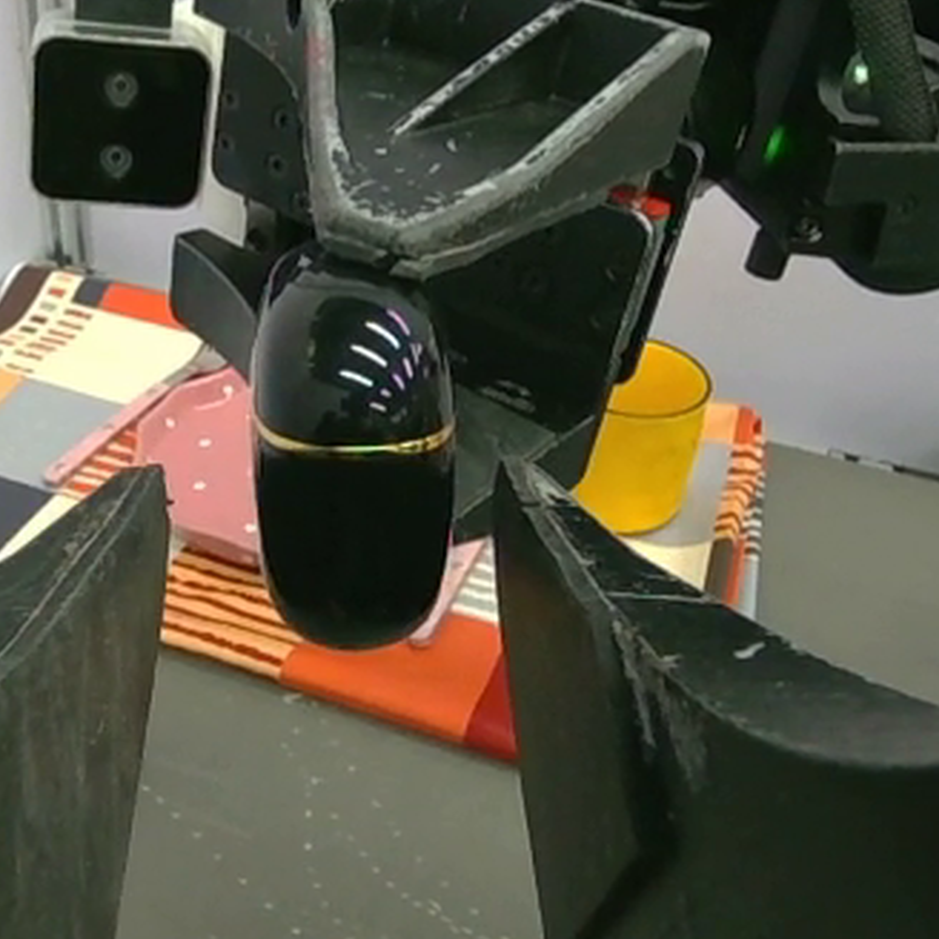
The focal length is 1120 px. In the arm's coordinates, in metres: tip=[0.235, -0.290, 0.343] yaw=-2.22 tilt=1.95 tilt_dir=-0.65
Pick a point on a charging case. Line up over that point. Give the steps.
Charging case: at (359, 448)
Going straight down, the gripper lands at: (325, 492)
Error right in the picture ≈ 0.004 m
Error up in the picture ≈ -0.023 m (as if seen from straight overhead; perspective puts the point's pixel above the landing spot)
Picture right, in the arm's axes = (cos(yaw), sin(yaw)) = (cos(-2.22), sin(-2.22)) = (-0.605, -0.797)
Picture up, in the arm's axes = (-sin(yaw), cos(yaw)) = (0.797, -0.605)
Move = error right · picture right + error up · picture up = 0.004 · (-0.605, -0.797) + (-0.023) · (0.797, -0.605) = (-0.021, 0.011) m
Goal = tip + move = (0.235, -0.290) + (-0.021, 0.011) = (0.214, -0.279) m
Length of the move = √((-0.021)² + 0.011²) = 0.024 m
Lined up before moving (within 0.02 m)? 0.024 ≥ 0.02, so no
